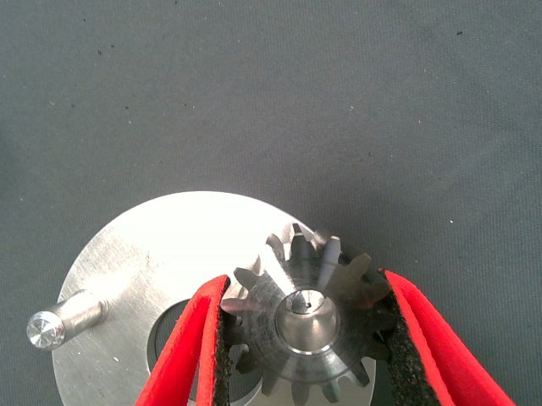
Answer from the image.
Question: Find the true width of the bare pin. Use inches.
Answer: 0.5 inches

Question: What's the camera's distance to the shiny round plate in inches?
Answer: 5.1 inches

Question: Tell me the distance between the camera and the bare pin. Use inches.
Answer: 4.4 inches

